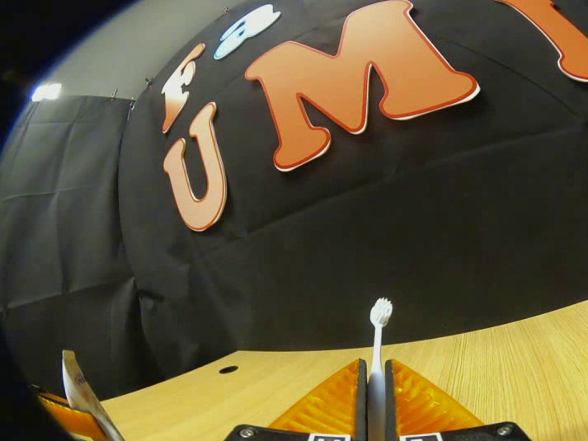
Which is closer: pixel (x=242, y=193), pixel (x=458, y=252)?
pixel (x=458, y=252)
how far pixel (x=458, y=252) from pixel (x=250, y=70)
0.558 m
So how far away from us is pixel (x=491, y=169) in this picture?
0.264 m
Looking at this photo, is pixel (x=200, y=216) farther from the camera than pixel (x=250, y=70)? Answer yes or no.
yes
